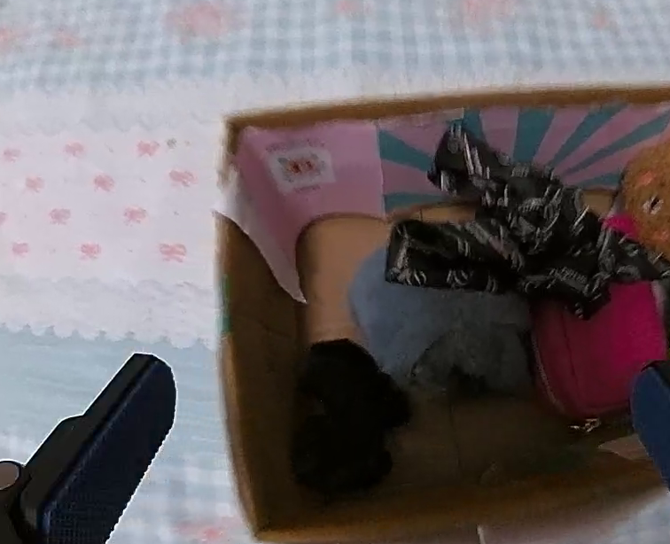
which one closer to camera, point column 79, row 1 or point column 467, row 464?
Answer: point column 467, row 464
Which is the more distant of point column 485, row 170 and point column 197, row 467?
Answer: point column 197, row 467
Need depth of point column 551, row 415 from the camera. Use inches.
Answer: 10.5
